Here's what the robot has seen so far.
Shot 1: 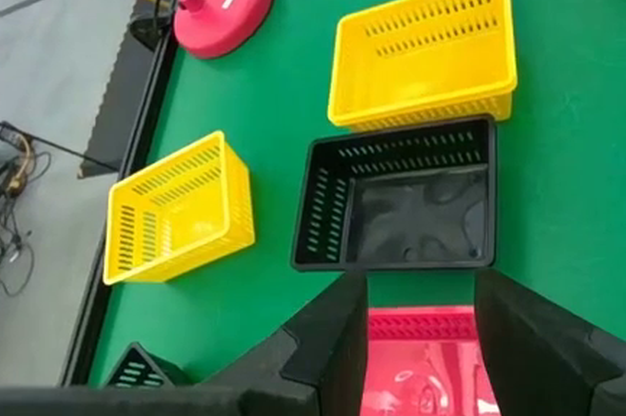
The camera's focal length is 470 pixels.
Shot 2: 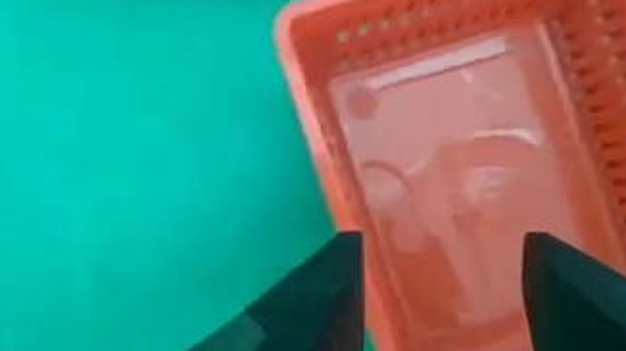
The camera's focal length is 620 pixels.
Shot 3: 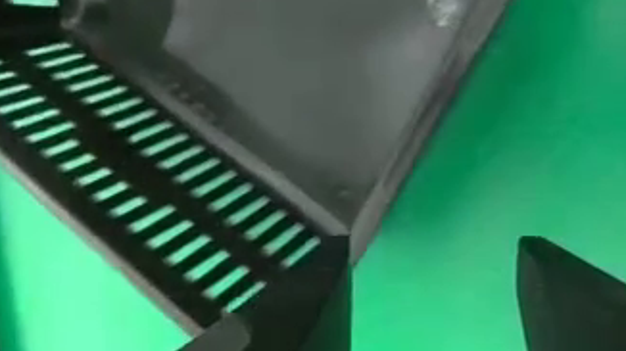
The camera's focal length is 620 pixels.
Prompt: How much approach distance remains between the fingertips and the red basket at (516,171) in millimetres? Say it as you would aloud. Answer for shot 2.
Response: one hundred twenty-two millimetres

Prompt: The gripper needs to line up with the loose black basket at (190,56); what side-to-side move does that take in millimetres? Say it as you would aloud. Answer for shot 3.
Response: seventy-two millimetres left

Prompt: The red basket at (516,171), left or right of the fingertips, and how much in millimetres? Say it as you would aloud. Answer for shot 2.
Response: thirty-eight millimetres right

